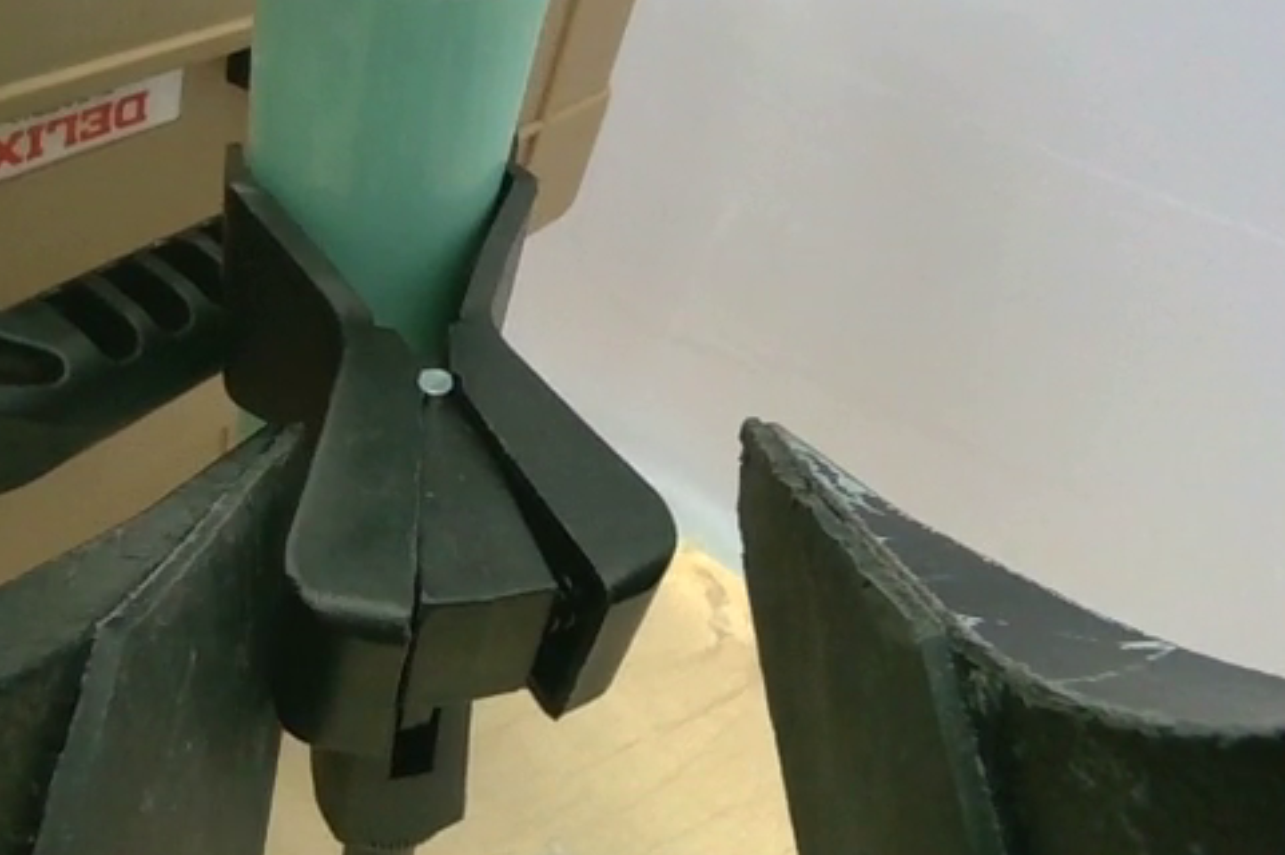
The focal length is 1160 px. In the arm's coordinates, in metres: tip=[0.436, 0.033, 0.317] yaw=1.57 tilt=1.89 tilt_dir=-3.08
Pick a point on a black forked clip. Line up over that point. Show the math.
Black forked clip: at (434, 503)
Spot straight below the gripper: (519, 512)
Error right in the image ~ -0.011 m
Error up in the image ~ -0.021 m
Image right, in the arm's axes = (cos(yaw), sin(yaw)) = (cos(1.57), sin(1.57)) = (0.001, 1.000)
Image up, in the arm's axes = (-sin(yaw), cos(yaw)) = (-1.000, 0.001)
Move = error right * image right + error up * image up = -0.011 * (0.001, 1.000) + (-0.021) * (-1.000, 0.001) = (0.021, -0.011) m
Goal = tip + move = (0.436, 0.033) + (0.021, -0.011) = (0.457, 0.022) m
Length of the move = sqrt(0.021**2 + (-0.011)**2) = 0.024 m
Already lined up (within 0.02 m)? 0.024 >= 0.02, so no
